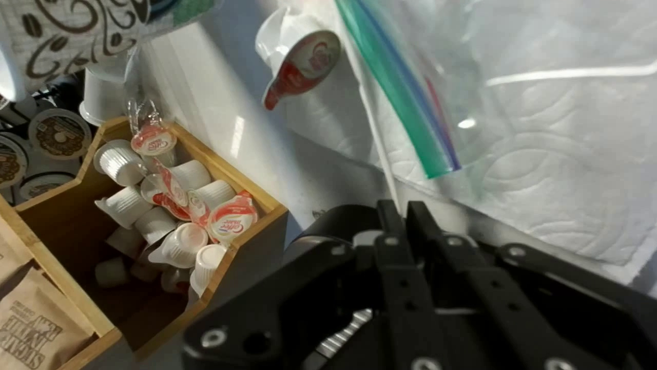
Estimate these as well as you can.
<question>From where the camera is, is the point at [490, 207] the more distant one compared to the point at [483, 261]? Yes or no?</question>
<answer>Yes</answer>
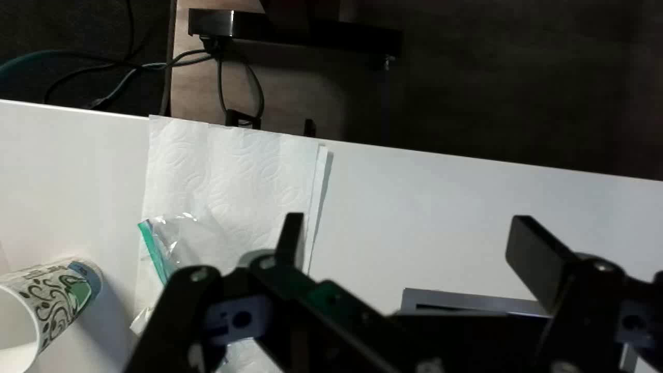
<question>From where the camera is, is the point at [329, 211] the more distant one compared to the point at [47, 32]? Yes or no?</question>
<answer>No</answer>
